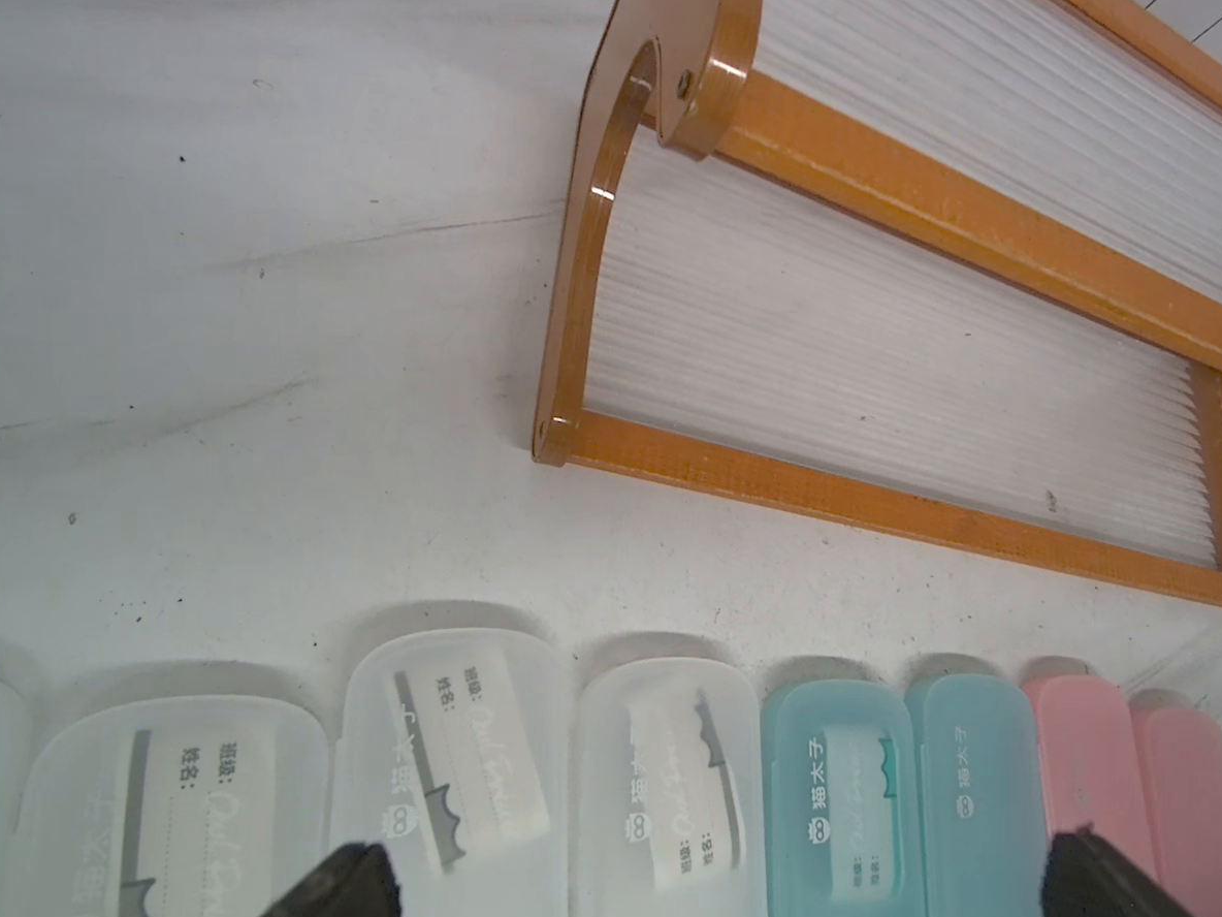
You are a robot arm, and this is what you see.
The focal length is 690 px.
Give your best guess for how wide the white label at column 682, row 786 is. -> 4.4 centimeters
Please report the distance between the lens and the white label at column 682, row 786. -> 28.2 centimeters
